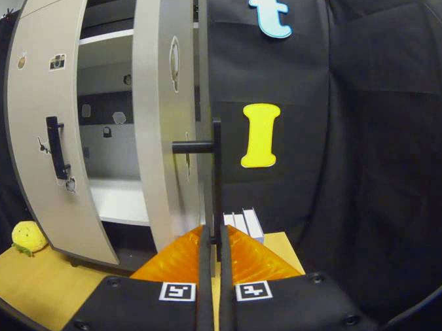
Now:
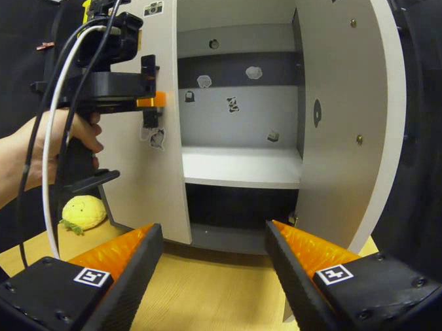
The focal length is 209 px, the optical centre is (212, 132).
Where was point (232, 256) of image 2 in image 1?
hidden
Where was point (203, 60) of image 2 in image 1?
[118, 96]
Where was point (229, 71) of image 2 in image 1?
hidden
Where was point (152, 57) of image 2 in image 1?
[54, 117]
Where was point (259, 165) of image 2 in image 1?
hidden
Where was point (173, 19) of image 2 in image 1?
[73, 73]
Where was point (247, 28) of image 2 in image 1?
hidden
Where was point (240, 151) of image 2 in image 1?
hidden
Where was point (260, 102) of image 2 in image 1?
hidden
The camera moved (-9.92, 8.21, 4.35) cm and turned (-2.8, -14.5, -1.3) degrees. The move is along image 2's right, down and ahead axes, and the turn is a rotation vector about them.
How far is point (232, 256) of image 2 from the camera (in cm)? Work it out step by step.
Same point in image 1: hidden, so can't triangulate
Estimated depth ≈ 46.8 cm
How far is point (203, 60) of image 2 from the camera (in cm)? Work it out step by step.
Same point in image 1: (118, 96)
Lens distortion: too large to triangulate
Estimated depth ≈ 57.8 cm
